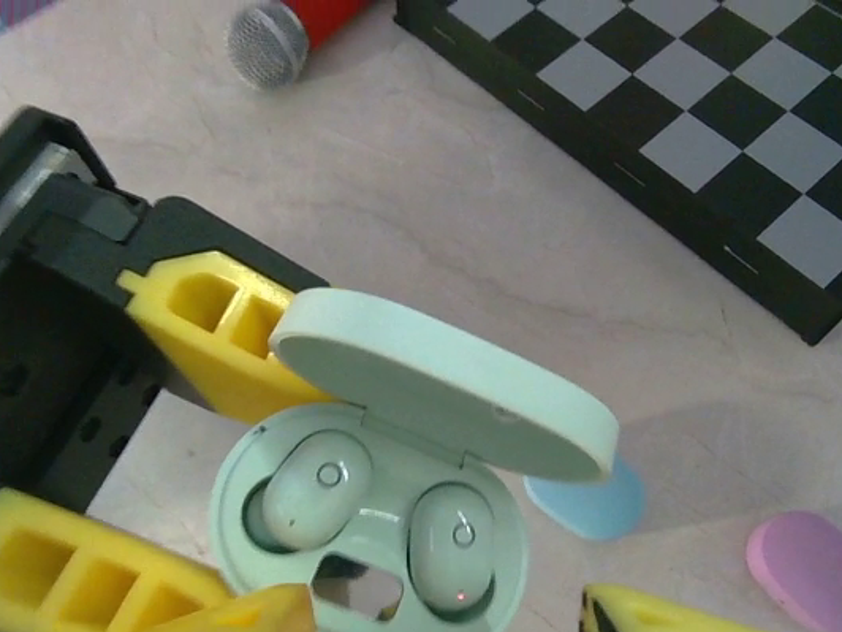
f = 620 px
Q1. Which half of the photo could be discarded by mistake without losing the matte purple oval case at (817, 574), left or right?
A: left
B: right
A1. A: left

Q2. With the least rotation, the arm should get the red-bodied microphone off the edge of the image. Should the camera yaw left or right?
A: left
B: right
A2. B: right

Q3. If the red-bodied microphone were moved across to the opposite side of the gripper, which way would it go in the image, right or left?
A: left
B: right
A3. B: right

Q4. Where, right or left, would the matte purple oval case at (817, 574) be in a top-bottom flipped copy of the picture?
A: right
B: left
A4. A: right

